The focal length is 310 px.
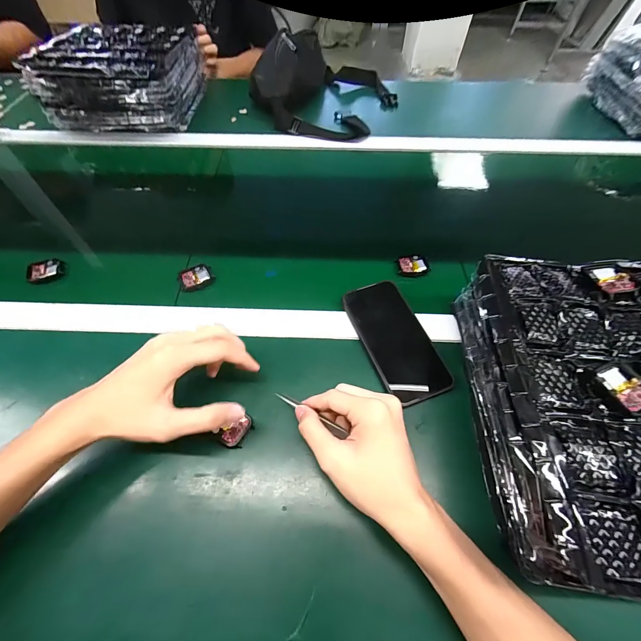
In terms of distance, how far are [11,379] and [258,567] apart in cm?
35.7

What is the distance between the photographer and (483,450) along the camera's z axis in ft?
1.042

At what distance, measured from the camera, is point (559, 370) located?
26.8 centimetres

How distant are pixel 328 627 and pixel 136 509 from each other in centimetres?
20.5

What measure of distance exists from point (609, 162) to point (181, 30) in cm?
101.0

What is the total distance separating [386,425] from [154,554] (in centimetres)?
24.6

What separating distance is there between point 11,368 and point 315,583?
41.5 centimetres

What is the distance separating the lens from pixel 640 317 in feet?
1.012

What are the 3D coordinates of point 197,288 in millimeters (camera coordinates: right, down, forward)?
(-175, -44, 432)

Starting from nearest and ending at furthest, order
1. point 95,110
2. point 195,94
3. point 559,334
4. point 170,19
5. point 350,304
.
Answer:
point 559,334
point 350,304
point 95,110
point 195,94
point 170,19

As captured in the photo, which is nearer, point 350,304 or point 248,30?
point 350,304

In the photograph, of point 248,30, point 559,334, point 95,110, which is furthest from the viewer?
point 248,30

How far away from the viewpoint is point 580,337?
11.39 inches

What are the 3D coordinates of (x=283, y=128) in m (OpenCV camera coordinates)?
(-0.079, -0.400, 0.658)

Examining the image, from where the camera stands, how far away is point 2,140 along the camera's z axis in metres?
0.649

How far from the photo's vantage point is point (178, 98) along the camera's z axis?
0.644m

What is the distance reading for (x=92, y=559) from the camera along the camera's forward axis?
27.2 cm

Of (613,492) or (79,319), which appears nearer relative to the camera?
(613,492)

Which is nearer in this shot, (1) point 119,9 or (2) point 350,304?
(2) point 350,304

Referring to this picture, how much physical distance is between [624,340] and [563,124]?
0.887 meters

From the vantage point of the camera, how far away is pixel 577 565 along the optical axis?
190 millimetres

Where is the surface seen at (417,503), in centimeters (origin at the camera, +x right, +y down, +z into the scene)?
(7.8, 14.7, 24.3)

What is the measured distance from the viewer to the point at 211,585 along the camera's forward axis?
26.0 centimetres
